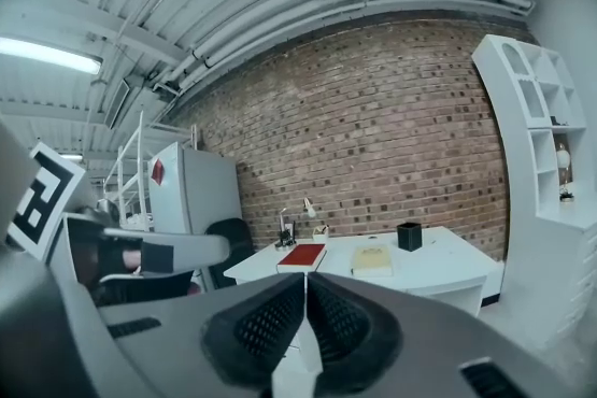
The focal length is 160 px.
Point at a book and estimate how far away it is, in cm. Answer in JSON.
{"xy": [304, 257], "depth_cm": 72.3}
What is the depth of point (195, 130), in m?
1.484
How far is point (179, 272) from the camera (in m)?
0.091
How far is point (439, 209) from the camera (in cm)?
88.1
